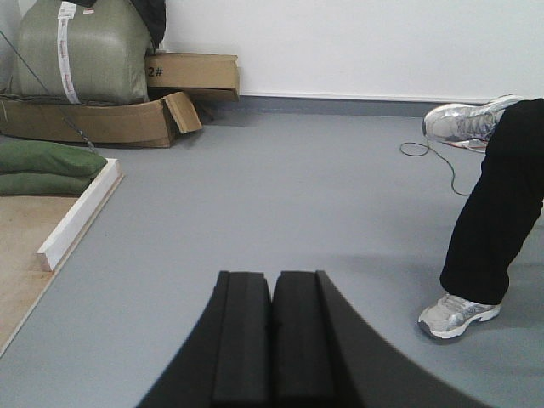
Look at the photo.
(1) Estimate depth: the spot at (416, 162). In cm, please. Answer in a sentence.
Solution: The distance between the lens and the spot at (416, 162) is 210.6 cm.
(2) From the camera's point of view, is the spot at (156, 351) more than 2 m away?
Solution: No
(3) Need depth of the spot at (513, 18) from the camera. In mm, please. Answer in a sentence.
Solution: The estimated depth of the spot at (513, 18) from the camera is 2269 mm.
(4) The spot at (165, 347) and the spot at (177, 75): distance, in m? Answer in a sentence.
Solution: The segment joining the spot at (165, 347) and the spot at (177, 75) has a length of 1.531 m.
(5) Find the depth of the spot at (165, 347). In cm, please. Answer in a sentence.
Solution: From the lens, the spot at (165, 347) is about 115.9 cm away.
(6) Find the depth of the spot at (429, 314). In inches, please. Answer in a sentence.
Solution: From where the picture was taken, the spot at (429, 314) is about 47.3 in away.
